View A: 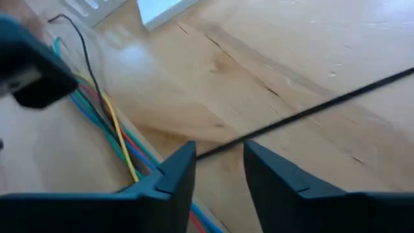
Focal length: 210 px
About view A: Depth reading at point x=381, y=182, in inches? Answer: 4.2
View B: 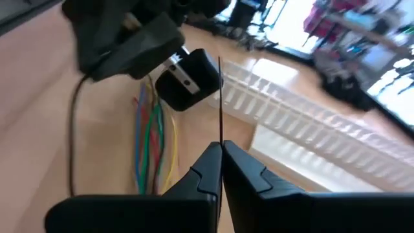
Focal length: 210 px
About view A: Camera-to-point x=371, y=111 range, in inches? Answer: 4.6
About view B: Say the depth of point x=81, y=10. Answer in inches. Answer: 5.5
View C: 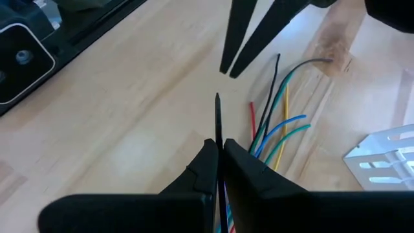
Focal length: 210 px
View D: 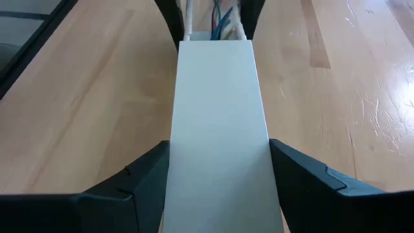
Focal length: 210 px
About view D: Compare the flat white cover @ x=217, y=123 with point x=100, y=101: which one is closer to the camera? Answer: flat white cover @ x=217, y=123
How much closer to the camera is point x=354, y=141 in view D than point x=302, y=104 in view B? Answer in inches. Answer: 4.4
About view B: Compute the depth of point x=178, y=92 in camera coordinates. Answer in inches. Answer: 8.1
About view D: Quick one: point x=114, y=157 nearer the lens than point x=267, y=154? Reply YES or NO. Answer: NO
